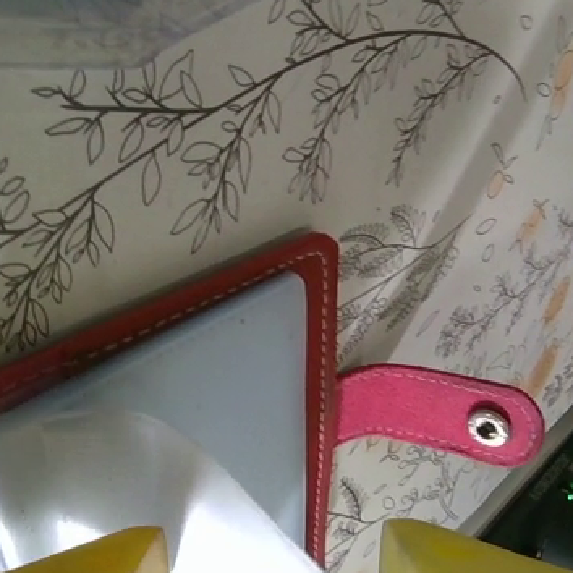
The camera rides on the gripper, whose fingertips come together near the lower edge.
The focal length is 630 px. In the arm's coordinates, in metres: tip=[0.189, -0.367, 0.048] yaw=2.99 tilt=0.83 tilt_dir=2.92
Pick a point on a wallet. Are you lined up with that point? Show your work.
Wallet: pixel (209, 345)
Where the gripper would land, going straight down: (181, 487)
Gap right in the image ~ 0.010 m
Gap up in the image ~ 0.024 m
Image right, in the arm's axes = (cos(yaw), sin(yaw)) = (cos(2.99), sin(2.99)) = (-0.989, 0.151)
Image up, in the arm's axes = (-sin(yaw), cos(yaw)) = (-0.151, -0.989)
Move = gap right * image right + gap up * image up = 0.010 * (-0.989, 0.151) + 0.024 * (-0.151, -0.989) = (-0.014, -0.022) m
Target = tip + move = (0.189, -0.367) + (-0.014, -0.022) = (0.175, -0.389) m
Length of the move = sqrt((-0.014)**2 + (-0.022)**2) = 0.026 m
Lined up (within 0.02 m)? 0.026 >= 0.02, so no
